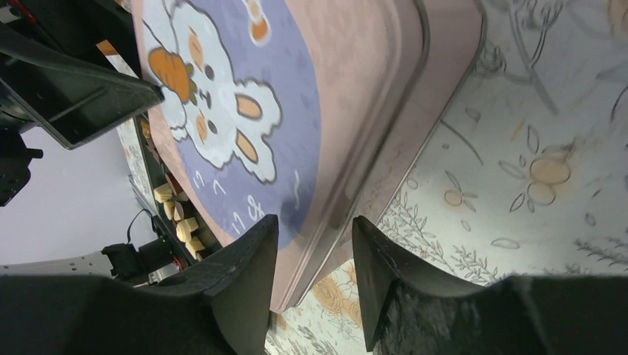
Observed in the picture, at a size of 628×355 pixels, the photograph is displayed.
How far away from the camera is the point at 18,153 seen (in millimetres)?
302

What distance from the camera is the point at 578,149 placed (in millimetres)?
110

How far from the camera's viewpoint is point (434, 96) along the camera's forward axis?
0.122 metres

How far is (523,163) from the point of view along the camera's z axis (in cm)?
12.5

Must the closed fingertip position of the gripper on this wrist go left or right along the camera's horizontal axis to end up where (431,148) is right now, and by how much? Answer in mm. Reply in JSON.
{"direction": "right", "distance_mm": 55}

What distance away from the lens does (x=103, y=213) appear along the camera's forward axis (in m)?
0.890

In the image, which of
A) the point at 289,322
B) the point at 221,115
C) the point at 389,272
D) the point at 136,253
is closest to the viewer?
the point at 389,272

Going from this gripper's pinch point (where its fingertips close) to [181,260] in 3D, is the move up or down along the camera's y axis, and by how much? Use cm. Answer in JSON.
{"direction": "down", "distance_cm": 14.6}

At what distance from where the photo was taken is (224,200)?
0.666ft

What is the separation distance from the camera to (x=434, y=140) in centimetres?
15.1

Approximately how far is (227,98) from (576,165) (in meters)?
0.149

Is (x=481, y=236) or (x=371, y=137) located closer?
(x=371, y=137)

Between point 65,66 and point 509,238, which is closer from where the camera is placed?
point 509,238

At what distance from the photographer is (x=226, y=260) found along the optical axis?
8.8cm

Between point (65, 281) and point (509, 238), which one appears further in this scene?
point (509, 238)

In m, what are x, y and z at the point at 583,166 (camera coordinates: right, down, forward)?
(0.093, -0.005, 0.111)

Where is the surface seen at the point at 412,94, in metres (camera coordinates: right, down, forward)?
(0.032, -0.029, 0.107)

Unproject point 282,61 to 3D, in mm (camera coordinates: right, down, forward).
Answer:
(-13, -45, 118)

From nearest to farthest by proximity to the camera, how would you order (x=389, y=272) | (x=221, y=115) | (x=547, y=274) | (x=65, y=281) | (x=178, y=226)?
(x=65, y=281) → (x=389, y=272) → (x=547, y=274) → (x=221, y=115) → (x=178, y=226)

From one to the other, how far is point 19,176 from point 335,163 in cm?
36.1

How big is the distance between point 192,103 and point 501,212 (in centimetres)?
17.5

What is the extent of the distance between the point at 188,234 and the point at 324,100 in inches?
17.94

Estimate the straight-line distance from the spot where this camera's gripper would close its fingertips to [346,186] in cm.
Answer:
3.4

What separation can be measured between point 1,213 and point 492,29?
1.017 meters

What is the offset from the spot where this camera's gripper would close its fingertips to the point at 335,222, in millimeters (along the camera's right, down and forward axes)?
(9, -1, -13)

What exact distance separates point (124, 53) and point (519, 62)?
30.1 centimetres

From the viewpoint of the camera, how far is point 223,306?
0.201 ft
